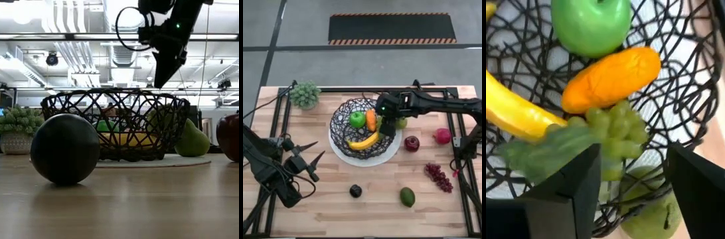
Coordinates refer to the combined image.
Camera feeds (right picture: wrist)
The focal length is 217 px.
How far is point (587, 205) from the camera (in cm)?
7.9
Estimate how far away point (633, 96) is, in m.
0.269
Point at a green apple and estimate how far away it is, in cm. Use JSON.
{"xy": [591, 24], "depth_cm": 19.5}
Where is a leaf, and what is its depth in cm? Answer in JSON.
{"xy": [556, 153], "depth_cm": 16.5}
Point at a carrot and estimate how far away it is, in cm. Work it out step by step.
Location: (610, 76)
Edge pixels: (562, 104), (658, 55)
Span in pixels = √((658 - 562)² + (104 - 55)²) = 108 px
Real span ≈ 11.2 cm
Depth = focal length × real span / span in pixels = 217 × 11.2 / 108 = 22.5 cm
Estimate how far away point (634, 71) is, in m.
0.212
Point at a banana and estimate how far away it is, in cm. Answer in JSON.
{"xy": [487, 86], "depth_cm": 19.6}
